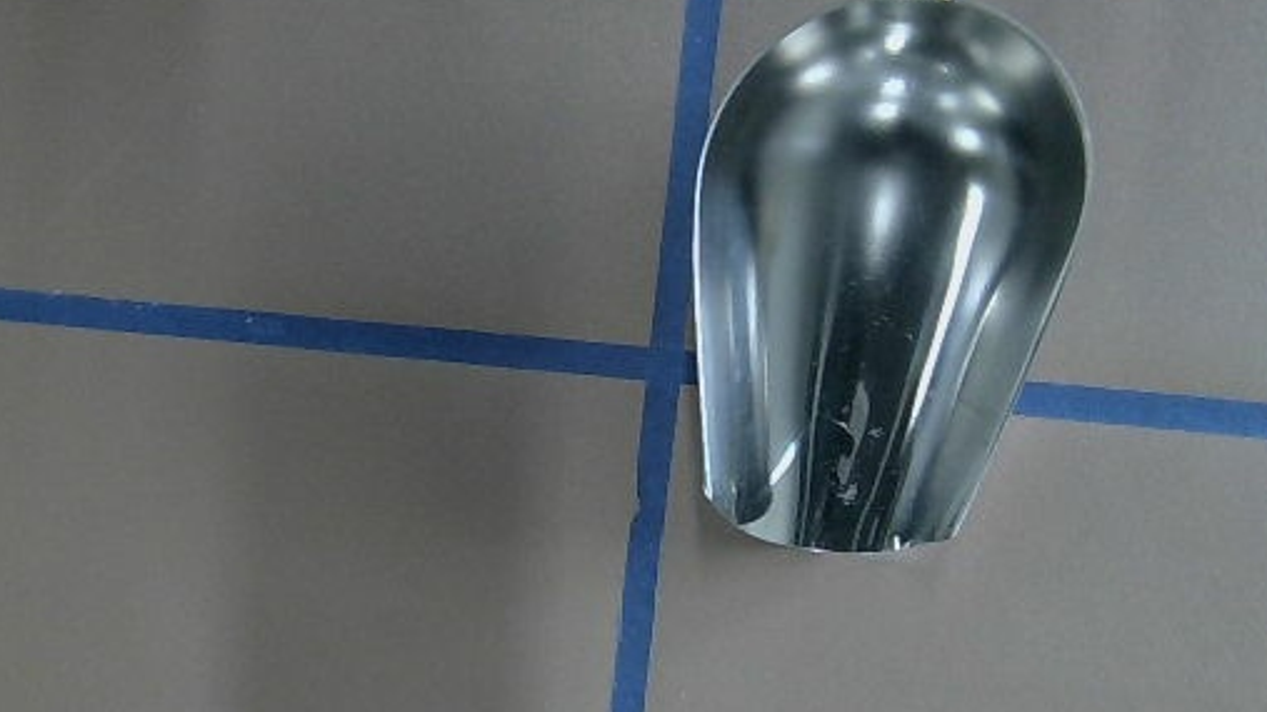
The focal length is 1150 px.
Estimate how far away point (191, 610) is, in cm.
35.8
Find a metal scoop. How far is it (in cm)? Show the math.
Pixel: (885, 283)
Opposite edges: (695, 217), (1080, 217)
Size in pixels = 1080 − 695 = 385 px
Real size ≈ 9.6 cm
Depth = focal length × real size / size in pixels = 1150 × 9.6 / 385 = 28.7 cm
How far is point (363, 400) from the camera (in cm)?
34.9
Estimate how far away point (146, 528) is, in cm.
35.8
